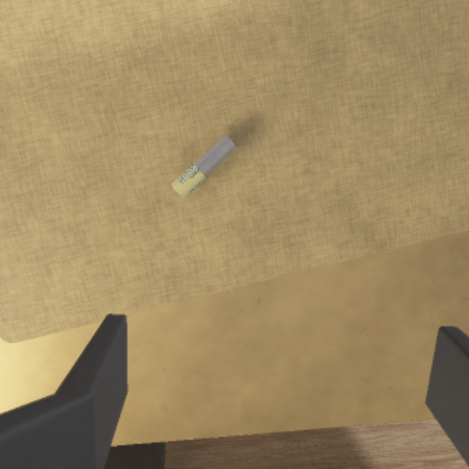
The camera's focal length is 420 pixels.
Sideways and up-down adjustment to point the claw at the spot at (331, 107)? Report lengths in centimeters. A rough figure will do. Answer in a sentence.
That's 9 cm to the right and 5 cm up.
Robot, is the spot at (214, 179) under 60 cm from your finger tips? Yes or no?
Yes.
Looking at the image, is the battery @ (205, 165) situated on the gripper's left or right? Tell me briefly.
Left, as far as I can tell.
Is it an upward or downward move in the gripper's image to point at the spot at (66, 59)? Tell me briefly.
Should be up.
